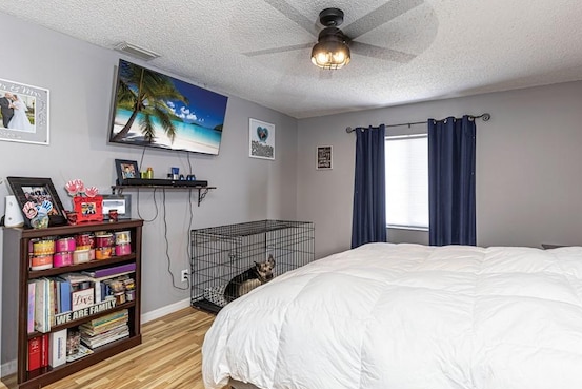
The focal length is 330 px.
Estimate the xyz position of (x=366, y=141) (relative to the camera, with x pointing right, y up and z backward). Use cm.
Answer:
(100, 69, -423)

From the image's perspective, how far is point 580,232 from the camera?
307 cm

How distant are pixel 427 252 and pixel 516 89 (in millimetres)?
2370

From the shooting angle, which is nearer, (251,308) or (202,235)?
(251,308)

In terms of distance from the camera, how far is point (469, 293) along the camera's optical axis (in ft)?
4.40

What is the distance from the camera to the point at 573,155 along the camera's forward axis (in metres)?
3.08

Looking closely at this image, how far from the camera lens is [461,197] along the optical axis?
11.6ft

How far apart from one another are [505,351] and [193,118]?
2986 mm

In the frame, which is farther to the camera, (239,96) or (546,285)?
(239,96)

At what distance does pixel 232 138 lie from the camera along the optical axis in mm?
3869

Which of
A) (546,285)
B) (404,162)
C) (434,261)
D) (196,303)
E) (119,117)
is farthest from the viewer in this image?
(404,162)

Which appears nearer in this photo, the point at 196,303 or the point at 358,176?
the point at 196,303

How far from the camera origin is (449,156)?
11.9 ft

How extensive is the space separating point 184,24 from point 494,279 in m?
2.39

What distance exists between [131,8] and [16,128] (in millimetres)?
1091

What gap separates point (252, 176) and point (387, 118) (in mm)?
1917

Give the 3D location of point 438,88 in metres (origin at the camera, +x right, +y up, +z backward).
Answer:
(1.56, 1.13, -3.35)

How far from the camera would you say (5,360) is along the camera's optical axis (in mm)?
2157

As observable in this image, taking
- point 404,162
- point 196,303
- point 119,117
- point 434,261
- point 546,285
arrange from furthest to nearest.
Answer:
point 404,162
point 196,303
point 119,117
point 434,261
point 546,285

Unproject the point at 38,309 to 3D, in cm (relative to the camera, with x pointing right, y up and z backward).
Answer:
(-156, -71, -211)

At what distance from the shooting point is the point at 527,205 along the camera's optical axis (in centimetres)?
331

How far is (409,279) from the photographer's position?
155 centimetres

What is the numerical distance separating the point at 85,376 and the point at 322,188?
3345mm
